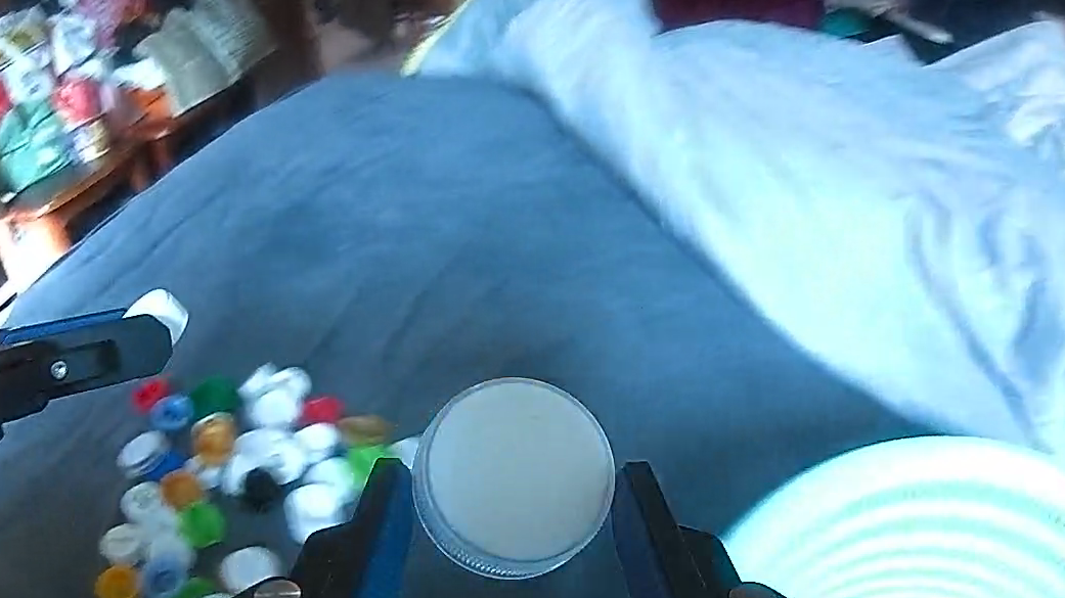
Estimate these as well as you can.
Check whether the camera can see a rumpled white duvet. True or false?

true

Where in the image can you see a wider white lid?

(515, 477)

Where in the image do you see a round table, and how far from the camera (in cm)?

No round table in view, so I can't say.

